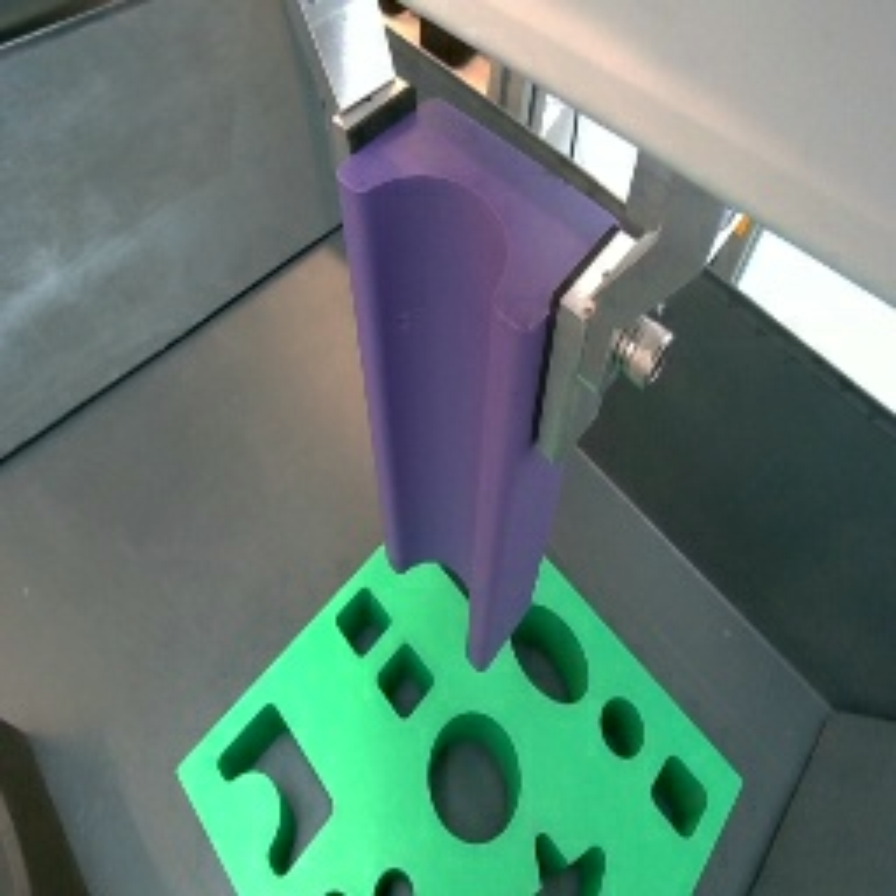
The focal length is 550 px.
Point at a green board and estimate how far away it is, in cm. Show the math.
Pixel: (600, 771)
Endpoints: (218, 722), (691, 722)
Size in the image = 691 − 218 = 473 px
Actual size ≈ 27.6 cm
Depth = focal length × actual size / size in the image = 550 × 27.6 / 473 = 32.1 cm
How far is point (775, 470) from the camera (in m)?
0.34
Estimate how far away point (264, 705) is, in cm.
31.7
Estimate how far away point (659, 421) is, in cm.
39.4
